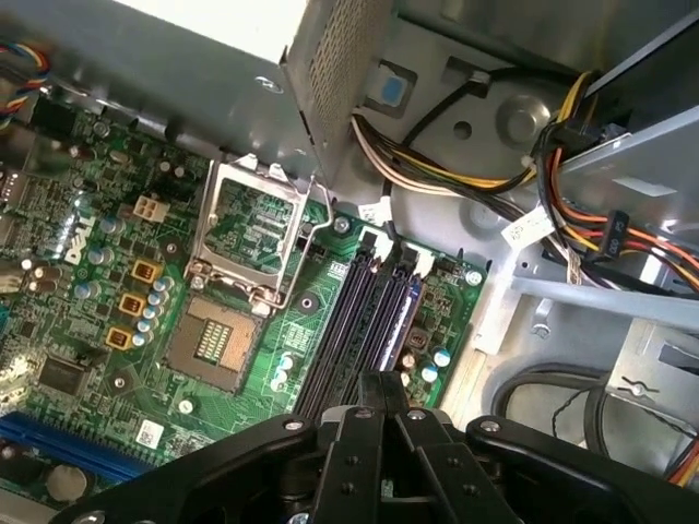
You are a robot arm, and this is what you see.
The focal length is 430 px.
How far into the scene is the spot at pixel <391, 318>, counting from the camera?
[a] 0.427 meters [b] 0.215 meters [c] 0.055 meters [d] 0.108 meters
[b]

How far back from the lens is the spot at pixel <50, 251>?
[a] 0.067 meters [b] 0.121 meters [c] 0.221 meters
[c]

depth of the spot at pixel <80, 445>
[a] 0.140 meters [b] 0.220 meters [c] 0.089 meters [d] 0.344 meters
[b]

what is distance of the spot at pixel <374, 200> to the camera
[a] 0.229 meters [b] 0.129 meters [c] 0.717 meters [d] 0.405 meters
[a]

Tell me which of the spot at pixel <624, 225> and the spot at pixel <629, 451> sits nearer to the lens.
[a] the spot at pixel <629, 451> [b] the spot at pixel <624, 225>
[b]

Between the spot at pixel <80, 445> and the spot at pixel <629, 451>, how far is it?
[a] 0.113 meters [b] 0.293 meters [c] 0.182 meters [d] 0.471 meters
[b]

